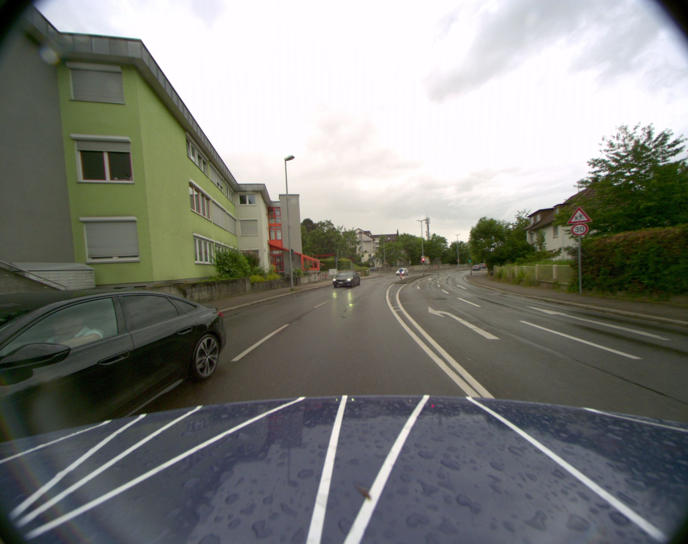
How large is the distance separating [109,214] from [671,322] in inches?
742

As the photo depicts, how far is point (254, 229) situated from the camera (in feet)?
85.3

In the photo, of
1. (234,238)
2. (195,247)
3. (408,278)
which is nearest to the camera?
(195,247)

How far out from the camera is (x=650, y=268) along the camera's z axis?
27.8ft

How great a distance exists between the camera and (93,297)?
924cm

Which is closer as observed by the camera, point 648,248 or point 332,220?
point 648,248

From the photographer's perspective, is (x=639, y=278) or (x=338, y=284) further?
(x=338, y=284)

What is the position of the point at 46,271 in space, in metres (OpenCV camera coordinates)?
(-9.95, -0.12, 8.05)

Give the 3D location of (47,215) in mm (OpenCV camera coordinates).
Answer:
(-10739, -2129, 8702)

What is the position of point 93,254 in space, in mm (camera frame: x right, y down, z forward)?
(-10161, -815, 9761)

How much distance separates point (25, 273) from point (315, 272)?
982 inches

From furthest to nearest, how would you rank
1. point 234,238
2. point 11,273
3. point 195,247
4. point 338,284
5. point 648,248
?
1. point 234,238
2. point 338,284
3. point 195,247
4. point 648,248
5. point 11,273

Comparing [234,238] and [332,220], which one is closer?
[234,238]

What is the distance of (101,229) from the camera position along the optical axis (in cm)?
979

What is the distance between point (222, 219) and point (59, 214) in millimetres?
11815

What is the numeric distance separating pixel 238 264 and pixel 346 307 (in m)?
9.27

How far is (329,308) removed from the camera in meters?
10.9

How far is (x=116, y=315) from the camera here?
2.67 metres

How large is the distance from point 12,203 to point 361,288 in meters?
18.6

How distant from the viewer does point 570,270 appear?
12.9 m

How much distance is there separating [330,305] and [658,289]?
40.4ft

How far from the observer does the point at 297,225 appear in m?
33.2

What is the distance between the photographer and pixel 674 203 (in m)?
10.8
